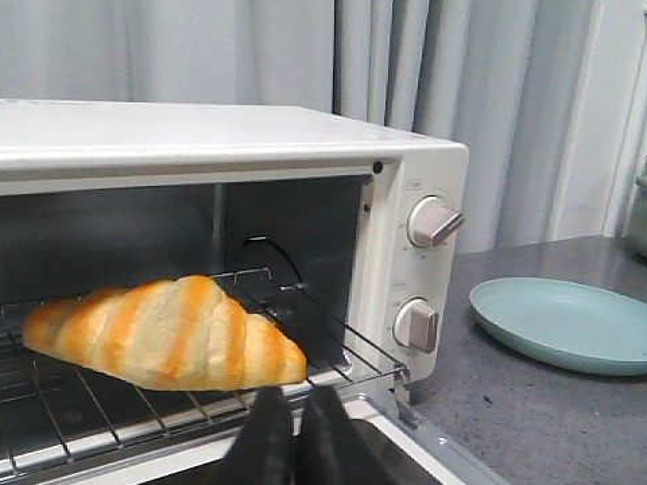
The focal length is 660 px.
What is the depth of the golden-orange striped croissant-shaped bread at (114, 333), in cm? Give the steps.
Physical size: about 14.7 cm
Edge pixels: (23, 333), (283, 333)
Size in pixels = 283 - 23 = 260 px
Distance = focal length * physical size / size in pixels = 660 * 14.7 / 260 = 37.3 cm
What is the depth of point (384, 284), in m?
0.443
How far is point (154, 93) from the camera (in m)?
0.644
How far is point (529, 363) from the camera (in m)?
0.599
